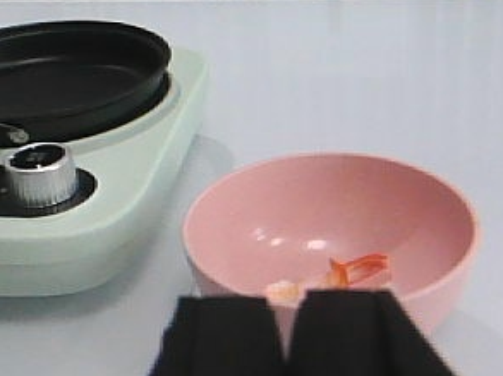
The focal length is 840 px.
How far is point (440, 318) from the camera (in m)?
0.347
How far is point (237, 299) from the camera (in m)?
0.111
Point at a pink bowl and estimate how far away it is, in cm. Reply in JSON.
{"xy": [268, 224], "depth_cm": 42.5}
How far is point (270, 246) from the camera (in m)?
0.422
